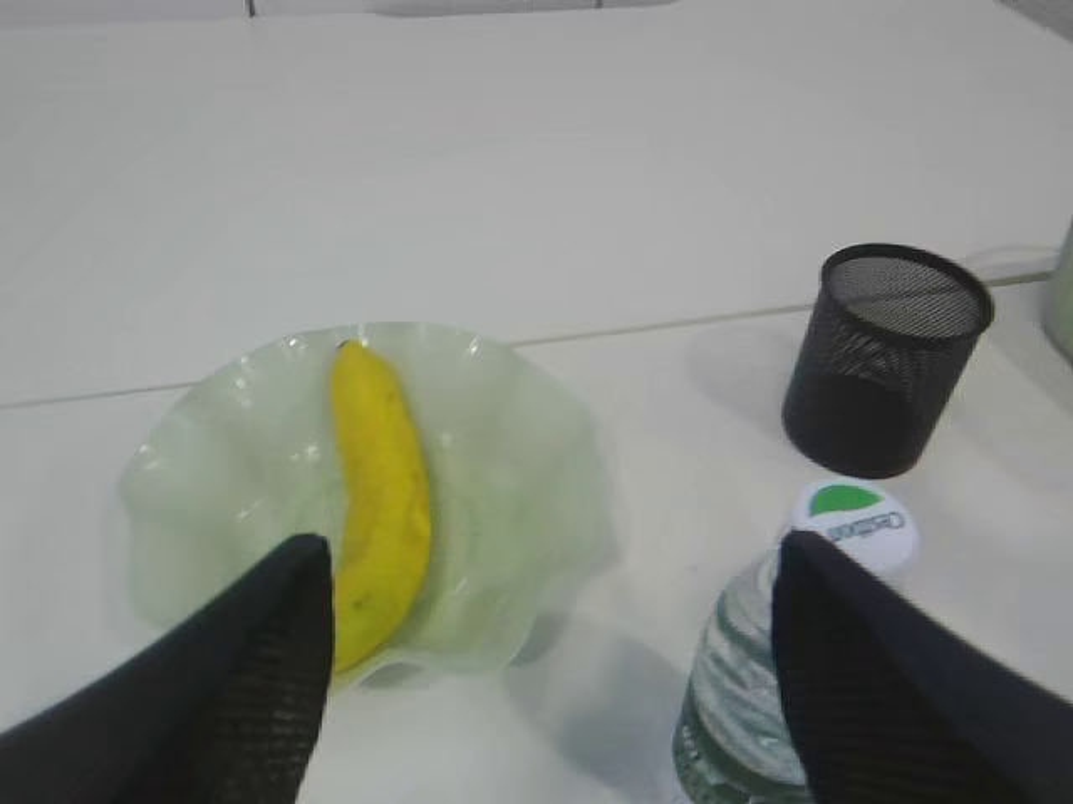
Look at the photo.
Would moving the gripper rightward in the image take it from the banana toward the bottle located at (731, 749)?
yes
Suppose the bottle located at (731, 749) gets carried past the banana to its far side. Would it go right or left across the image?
left
